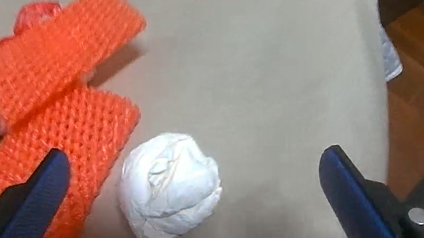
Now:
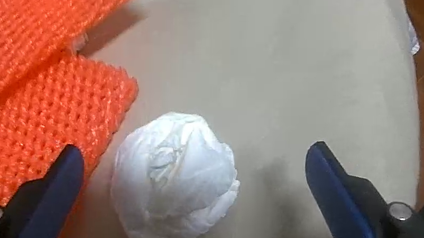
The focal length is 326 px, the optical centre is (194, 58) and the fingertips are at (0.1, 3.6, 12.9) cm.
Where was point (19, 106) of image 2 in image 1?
[39, 128]
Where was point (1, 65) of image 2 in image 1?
[25, 94]
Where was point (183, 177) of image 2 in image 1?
[175, 182]
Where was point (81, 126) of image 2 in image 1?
[93, 144]
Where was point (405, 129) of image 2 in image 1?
[372, 146]
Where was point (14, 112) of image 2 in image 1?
[35, 134]
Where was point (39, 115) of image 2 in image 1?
[58, 136]
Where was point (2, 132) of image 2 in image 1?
[25, 150]
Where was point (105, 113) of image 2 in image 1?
[113, 134]
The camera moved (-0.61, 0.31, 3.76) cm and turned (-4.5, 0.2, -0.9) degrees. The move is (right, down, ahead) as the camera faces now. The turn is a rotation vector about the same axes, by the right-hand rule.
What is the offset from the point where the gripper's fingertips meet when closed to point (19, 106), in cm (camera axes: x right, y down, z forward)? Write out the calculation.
In image 1: (39, 128)
Lens distortion: too large to triangulate
Estimated depth ≈ 16.5 cm
Right of the camera ≈ -10.0 cm
Down from the camera ≈ 2.7 cm
Offset = (right, down, depth) − fingertips = (-10.0, 2.7, 16.5) − (0.1, 3.6, 12.9) = (-10.1, -0.9, 3.6) cm
Between the fingers? no
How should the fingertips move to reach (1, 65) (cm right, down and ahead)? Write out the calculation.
In image 1: (25, 94)
Lens distortion: too large to triangulate
Estimated depth ≈ 15.8 cm
Right of the camera ≈ -10.7 cm
Down from the camera ≈ 0.4 cm
Offset = (right, down, depth) − fingertips = (-10.7, 0.4, 15.8) − (0.1, 3.6, 12.9) = (-10.8, -3.2, 2.9) cm
Between the fingers? no
